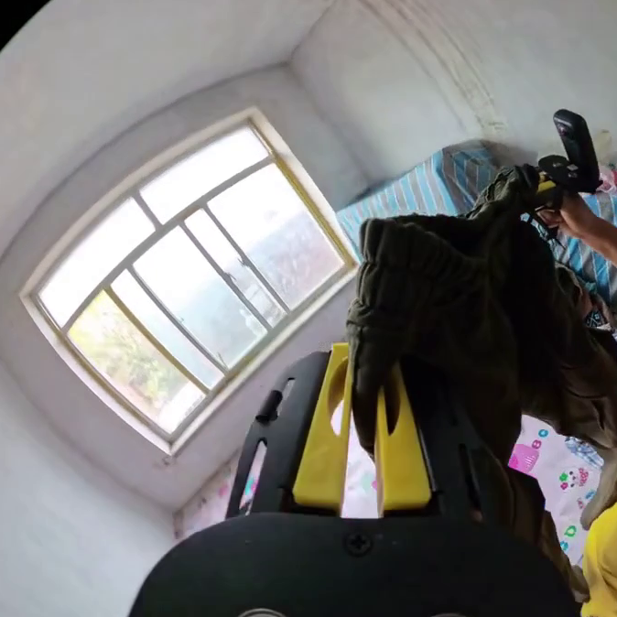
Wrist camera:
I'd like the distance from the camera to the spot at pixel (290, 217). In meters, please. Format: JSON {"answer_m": 2.449}
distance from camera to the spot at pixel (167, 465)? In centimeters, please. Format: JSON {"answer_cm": 191.8}
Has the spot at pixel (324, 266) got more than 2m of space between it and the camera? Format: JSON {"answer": true}
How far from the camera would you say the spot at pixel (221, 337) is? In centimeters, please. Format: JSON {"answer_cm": 228.1}
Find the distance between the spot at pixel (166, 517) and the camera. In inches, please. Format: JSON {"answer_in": 70.8}
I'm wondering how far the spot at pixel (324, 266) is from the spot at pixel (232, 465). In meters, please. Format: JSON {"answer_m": 2.090}
